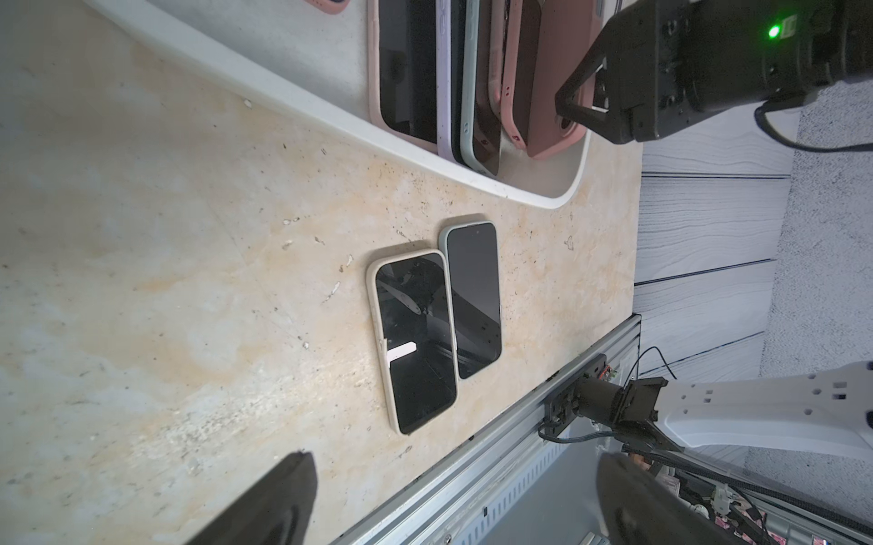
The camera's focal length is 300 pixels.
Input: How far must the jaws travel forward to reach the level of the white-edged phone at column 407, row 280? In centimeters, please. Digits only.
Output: 16.2
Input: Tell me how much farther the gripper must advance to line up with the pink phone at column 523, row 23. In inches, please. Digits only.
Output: 9.9
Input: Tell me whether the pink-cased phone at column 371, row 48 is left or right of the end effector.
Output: left
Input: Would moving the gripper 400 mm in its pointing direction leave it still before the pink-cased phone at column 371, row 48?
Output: No
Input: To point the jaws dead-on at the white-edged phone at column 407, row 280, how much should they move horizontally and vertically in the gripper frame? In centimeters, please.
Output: left by 3.1, down by 2.0
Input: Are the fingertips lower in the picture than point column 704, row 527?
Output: No
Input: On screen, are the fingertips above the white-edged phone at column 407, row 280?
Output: No
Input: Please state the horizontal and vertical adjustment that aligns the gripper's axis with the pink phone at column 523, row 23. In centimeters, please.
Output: right by 6.3, up by 15.6
